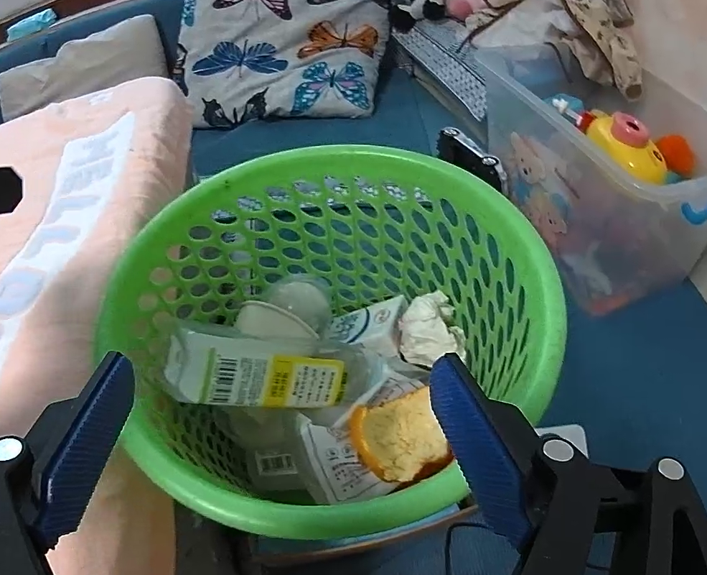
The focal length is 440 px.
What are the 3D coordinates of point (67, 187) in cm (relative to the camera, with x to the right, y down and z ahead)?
(-27.9, -9.4, 35.9)

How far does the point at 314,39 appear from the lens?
1.040 metres

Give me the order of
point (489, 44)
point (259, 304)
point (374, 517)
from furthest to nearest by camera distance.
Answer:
1. point (489, 44)
2. point (259, 304)
3. point (374, 517)

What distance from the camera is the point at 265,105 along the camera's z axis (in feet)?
3.375

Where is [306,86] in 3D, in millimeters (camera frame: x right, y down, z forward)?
(-108, -498, 1016)

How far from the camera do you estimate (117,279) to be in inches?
9.68

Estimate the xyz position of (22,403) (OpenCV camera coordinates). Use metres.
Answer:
(-0.190, 0.076, 0.201)

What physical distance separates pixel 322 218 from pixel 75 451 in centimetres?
30.4

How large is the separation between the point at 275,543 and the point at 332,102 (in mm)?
954

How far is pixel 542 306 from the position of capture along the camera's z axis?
0.225 m

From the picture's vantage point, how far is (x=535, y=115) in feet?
1.831

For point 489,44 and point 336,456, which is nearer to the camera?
point 336,456

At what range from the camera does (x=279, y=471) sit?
32.7 cm

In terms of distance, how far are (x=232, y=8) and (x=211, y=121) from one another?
32.2 cm

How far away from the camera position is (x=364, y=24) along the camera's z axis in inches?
41.86

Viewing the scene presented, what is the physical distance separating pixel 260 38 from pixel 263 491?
108.3 cm

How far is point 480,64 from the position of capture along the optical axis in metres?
0.621

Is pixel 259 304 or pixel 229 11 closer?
pixel 259 304

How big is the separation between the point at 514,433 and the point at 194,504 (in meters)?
0.137

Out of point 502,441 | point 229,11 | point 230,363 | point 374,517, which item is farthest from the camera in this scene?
point 229,11

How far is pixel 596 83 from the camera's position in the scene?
0.686 metres

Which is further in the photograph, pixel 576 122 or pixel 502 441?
pixel 576 122

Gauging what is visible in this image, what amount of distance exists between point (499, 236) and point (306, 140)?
0.790 metres
